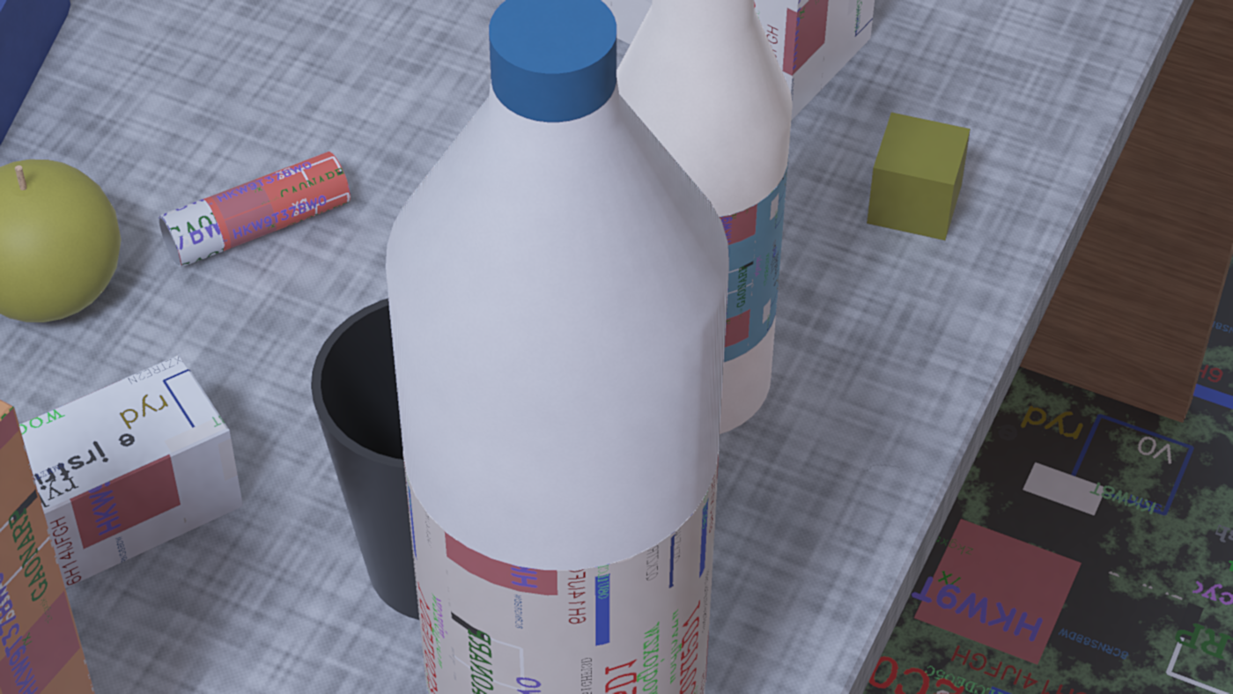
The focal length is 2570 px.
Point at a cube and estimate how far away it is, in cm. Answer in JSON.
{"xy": [918, 176], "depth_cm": 95.6}
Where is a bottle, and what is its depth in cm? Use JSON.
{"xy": [559, 380], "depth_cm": 62.9}
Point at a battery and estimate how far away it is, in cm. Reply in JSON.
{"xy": [254, 209], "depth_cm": 96.1}
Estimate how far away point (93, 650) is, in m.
0.856
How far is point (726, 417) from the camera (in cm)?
91.1
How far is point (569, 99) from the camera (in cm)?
59.6
